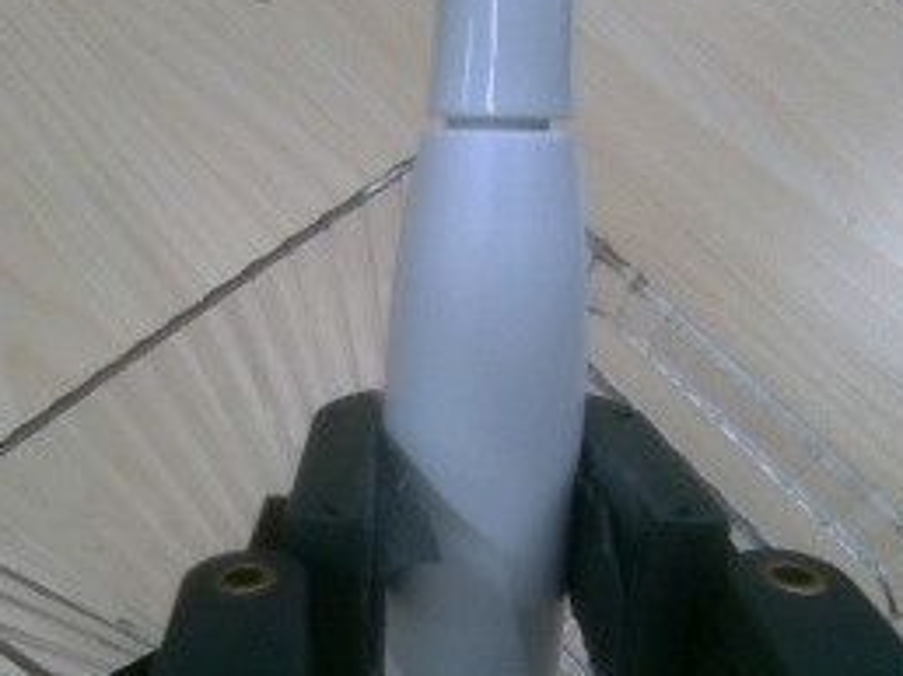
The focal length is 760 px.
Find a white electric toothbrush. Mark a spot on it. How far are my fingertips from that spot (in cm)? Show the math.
Where the fingertips would meet: pixel (460, 461), depth ≈ 11.2 cm
White electric toothbrush: pixel (488, 352), depth ≈ 8.3 cm
Ahead = object depth − fingertip depth = 8.3 − 11.2 = -2.9 cm
Right of the fingertips ≈ 0.1 cm
Down from the fingertips ≈ -1.4 cm
Straight-line distance = √(ahead² + right² + down²) = √((-2.9)² + 0.1² + (-1.4)²) = 3.2 cm
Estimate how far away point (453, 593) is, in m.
0.089
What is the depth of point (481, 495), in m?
0.086
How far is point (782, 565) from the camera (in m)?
0.071
